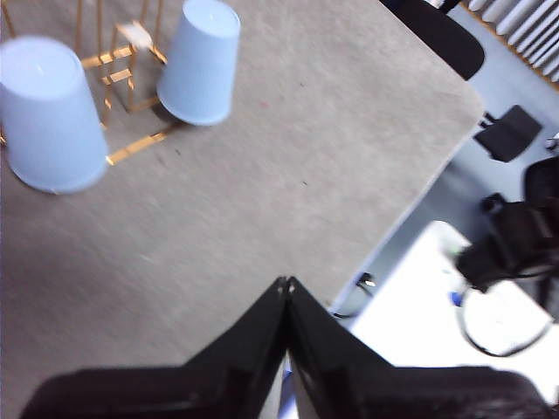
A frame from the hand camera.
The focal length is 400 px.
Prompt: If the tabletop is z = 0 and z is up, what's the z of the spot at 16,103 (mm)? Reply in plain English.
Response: Its height is 134mm.

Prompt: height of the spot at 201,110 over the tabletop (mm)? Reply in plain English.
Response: Its height is 58mm.

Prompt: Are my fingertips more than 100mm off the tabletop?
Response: Yes

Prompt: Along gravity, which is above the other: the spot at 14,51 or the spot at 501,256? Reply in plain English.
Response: It's the spot at 14,51.

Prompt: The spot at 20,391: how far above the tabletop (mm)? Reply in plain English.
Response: Its height is 0mm.

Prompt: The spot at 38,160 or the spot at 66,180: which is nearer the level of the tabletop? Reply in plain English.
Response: It's the spot at 66,180.

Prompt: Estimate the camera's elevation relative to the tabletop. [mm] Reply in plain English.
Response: It's 393mm up.

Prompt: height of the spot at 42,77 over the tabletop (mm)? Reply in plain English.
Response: Its height is 146mm.

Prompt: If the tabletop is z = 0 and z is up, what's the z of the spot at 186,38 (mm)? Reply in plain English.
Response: It's 135mm up.

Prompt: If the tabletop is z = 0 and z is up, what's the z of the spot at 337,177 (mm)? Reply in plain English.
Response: It's 0mm up.

